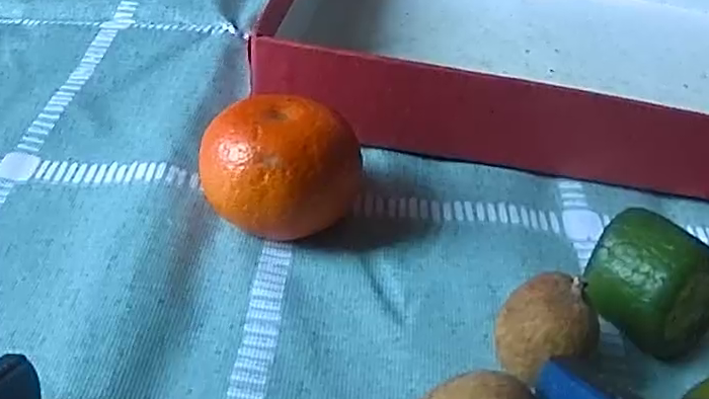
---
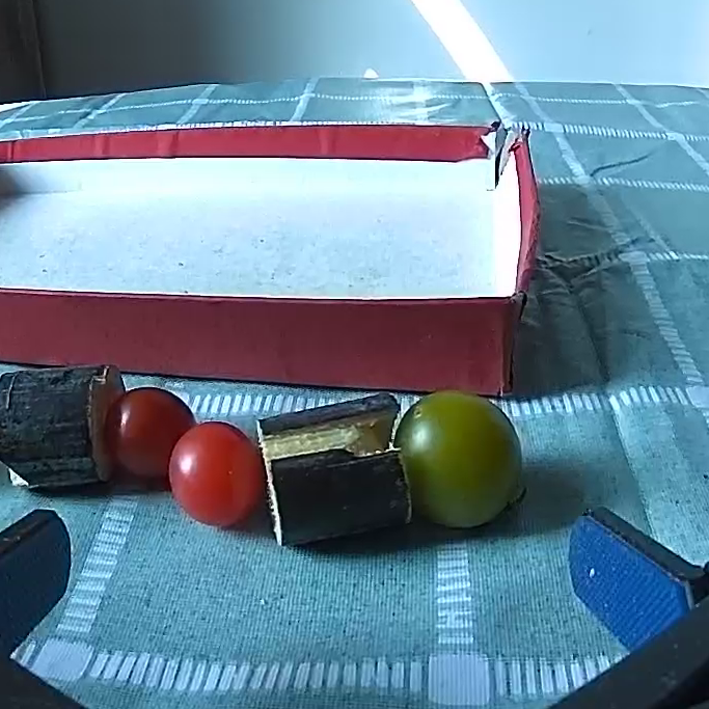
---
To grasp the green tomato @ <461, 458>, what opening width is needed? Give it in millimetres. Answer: approximately 30 mm
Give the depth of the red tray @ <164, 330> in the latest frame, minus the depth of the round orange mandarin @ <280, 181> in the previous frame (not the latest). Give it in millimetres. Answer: 55 mm
